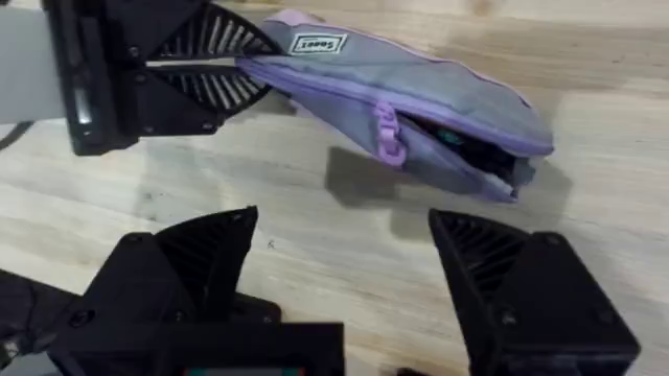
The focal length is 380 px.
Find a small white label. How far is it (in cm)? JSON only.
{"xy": [309, 43], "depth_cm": 26.0}
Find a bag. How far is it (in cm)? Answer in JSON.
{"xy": [440, 120], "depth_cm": 20.9}
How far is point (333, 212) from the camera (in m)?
0.355
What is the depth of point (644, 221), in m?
0.279
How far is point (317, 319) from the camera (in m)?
0.391
